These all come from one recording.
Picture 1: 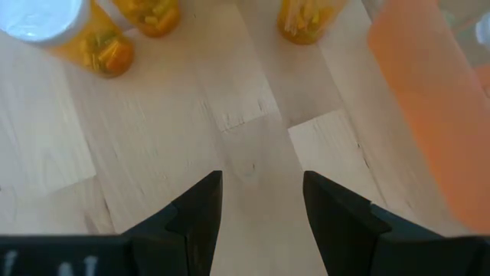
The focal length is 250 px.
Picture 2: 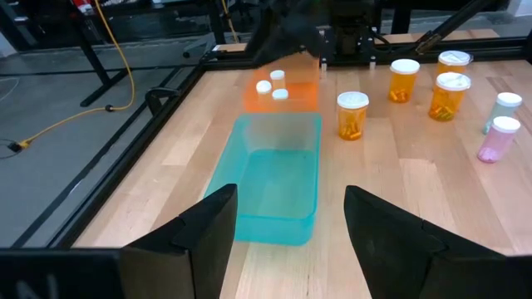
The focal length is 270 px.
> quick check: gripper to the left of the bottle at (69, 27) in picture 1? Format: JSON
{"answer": false}
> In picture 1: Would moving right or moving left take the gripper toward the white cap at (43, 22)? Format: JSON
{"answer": "left"}
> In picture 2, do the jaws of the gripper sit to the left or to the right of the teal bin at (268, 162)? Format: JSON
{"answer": "right"}
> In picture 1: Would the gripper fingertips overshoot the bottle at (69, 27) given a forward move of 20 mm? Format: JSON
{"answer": false}
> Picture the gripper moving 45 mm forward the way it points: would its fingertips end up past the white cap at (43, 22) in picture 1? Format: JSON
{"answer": true}
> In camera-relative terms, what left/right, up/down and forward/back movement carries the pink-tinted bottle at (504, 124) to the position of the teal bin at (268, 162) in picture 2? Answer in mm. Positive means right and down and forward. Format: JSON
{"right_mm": -293, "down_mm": 50, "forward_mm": 95}
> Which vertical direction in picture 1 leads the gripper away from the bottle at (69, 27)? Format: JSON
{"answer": "down"}
